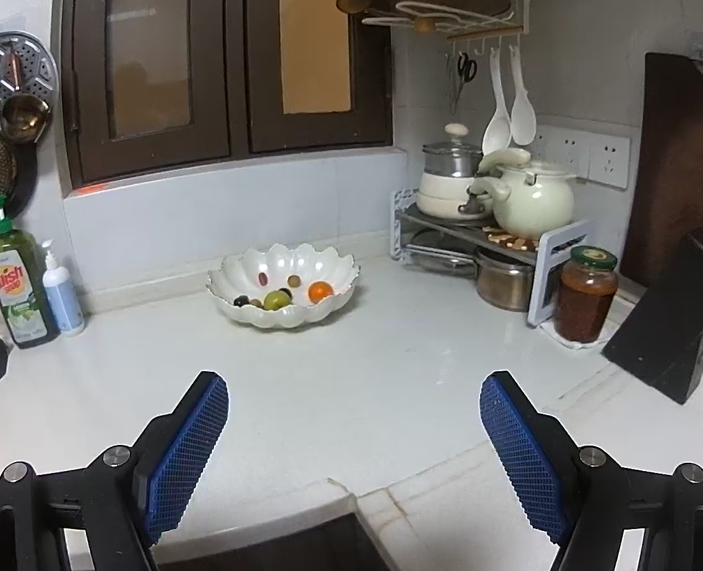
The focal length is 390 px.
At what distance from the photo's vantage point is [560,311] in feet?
1.931

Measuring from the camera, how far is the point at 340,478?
1.256ft

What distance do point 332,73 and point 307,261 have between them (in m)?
0.447

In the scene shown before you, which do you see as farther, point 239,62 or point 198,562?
point 239,62

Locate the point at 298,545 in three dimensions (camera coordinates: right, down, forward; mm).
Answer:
(-59, 291, 369)

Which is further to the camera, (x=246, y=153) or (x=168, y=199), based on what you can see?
(x=246, y=153)

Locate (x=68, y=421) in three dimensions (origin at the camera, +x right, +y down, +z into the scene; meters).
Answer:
(-0.398, 0.196, 0.426)

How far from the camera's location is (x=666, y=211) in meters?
0.472

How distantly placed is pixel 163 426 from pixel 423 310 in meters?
0.651

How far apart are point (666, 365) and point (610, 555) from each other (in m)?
0.553

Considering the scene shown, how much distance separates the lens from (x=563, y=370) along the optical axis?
521 millimetres

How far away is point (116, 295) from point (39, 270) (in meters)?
0.185

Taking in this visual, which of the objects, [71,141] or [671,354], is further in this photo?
[71,141]

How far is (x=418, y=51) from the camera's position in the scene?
0.795 m

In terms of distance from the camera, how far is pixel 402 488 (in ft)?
1.199

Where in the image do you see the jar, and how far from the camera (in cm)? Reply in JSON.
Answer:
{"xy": [586, 294], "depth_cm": 53.4}

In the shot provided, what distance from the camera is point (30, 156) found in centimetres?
53.3

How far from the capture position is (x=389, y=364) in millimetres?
568
